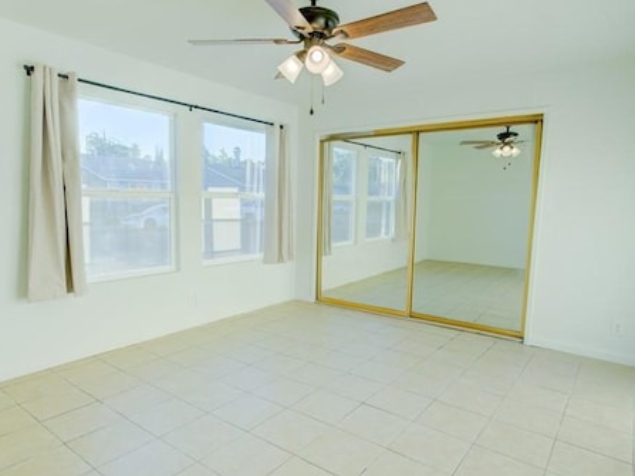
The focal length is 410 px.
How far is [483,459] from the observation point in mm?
2113

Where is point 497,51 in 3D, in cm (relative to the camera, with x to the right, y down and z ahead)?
(139, -143, 324)

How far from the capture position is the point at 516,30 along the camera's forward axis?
2.85m

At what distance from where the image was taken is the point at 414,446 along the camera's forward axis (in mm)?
2210

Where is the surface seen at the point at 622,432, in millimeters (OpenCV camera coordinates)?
(1768, 1130, 2404)

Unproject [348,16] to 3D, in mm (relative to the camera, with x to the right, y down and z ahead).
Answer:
(196, -1404, 2654)

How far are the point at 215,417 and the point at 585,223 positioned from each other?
3.31 meters

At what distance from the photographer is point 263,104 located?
186 inches

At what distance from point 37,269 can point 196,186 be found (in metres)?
1.60

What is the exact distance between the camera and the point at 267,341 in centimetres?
379

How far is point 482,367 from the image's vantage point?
329 centimetres

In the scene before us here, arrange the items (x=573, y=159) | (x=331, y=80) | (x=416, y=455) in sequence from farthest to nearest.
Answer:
1. (x=573, y=159)
2. (x=331, y=80)
3. (x=416, y=455)

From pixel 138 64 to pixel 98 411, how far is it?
272 centimetres

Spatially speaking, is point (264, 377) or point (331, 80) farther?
point (264, 377)

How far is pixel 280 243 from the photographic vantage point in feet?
15.9

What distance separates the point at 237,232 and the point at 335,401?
246cm

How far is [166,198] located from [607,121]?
3.83 meters

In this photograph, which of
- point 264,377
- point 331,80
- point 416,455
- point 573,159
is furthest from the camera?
point 573,159

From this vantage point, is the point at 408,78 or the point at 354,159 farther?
the point at 354,159

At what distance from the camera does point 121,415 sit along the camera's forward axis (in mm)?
2443

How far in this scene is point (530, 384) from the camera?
3.01 meters

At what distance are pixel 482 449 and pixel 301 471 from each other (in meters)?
0.98

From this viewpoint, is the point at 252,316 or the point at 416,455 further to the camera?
the point at 252,316
